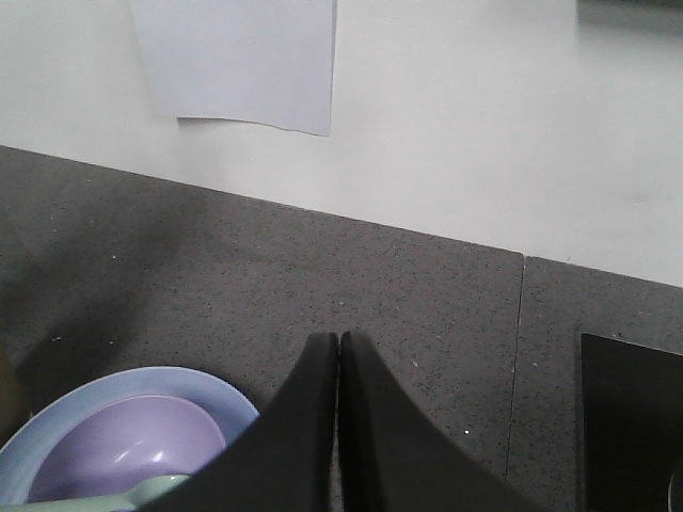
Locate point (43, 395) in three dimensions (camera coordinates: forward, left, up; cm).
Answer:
(47.6, 26.9, -14.1)

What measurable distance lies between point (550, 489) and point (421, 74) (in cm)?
38.2

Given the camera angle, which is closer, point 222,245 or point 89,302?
point 89,302

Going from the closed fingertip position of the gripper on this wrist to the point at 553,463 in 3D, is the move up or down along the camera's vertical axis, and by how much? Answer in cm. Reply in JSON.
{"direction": "down", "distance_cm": 15.3}

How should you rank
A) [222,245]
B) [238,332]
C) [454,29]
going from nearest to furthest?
[454,29]
[238,332]
[222,245]

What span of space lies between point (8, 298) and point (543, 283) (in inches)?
22.68

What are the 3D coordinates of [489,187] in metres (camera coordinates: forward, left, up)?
(0.578, -0.159, 0.056)

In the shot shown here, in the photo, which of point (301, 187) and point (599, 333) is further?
point (301, 187)

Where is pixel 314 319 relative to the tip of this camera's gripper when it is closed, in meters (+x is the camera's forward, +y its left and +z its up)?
(0.424, 0.030, -0.054)

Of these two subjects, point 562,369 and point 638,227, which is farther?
point 638,227

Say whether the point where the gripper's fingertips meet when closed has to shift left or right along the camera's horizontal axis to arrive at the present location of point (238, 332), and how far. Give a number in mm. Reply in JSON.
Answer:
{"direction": "left", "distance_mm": 106}

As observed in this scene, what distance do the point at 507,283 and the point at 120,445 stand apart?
0.409 m

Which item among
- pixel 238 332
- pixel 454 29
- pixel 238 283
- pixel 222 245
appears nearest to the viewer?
pixel 454 29

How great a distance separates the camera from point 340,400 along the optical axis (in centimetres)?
9.8

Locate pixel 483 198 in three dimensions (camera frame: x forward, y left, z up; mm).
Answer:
(590, -156, 44)

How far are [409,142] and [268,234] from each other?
0.204 meters

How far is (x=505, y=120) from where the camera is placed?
0.524 m

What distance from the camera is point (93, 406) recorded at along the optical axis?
0.448 m

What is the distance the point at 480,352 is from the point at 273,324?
20.7 cm

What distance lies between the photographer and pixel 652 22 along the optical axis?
0.437 m

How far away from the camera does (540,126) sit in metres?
0.518

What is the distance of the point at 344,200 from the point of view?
65.6 cm

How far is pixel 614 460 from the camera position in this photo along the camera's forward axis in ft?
1.413

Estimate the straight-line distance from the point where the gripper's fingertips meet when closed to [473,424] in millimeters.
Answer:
379

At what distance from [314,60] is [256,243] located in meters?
0.222

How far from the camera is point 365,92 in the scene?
553 millimetres

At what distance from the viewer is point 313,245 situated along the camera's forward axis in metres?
0.630
